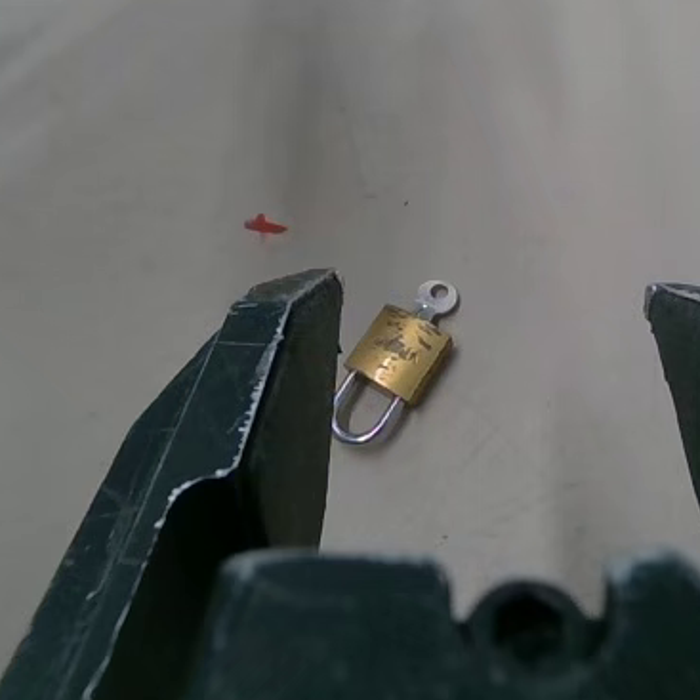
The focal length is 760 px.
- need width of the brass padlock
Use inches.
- Approx. 0.9 inches.
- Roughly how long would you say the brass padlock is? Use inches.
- Approx. 2.2 inches.
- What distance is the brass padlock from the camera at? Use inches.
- Approx. 8.1 inches.
